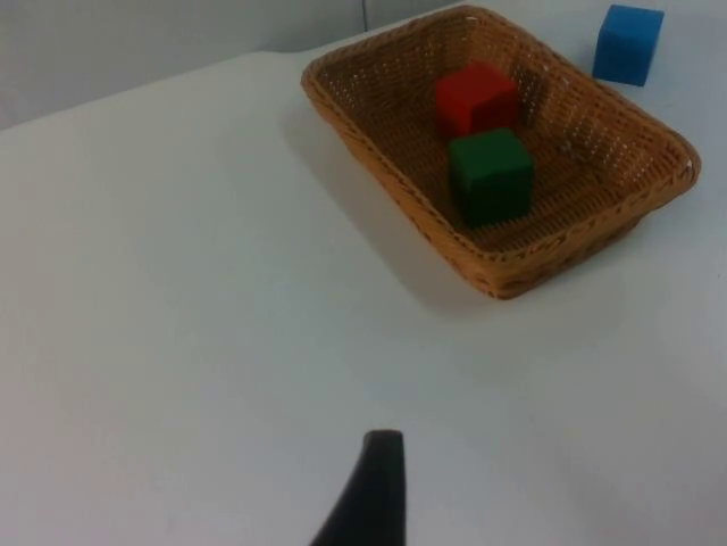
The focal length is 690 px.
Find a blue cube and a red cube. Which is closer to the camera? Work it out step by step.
Blue cube: pixel (627, 43), depth ≈ 62.3 cm
Red cube: pixel (477, 99), depth ≈ 55.6 cm
Depths: 55.6 < 62.3
Closer to the camera: red cube
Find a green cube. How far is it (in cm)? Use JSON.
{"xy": [489, 173], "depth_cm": 49.7}
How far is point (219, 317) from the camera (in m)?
0.509
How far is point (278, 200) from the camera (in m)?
0.587
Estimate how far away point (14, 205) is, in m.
0.608
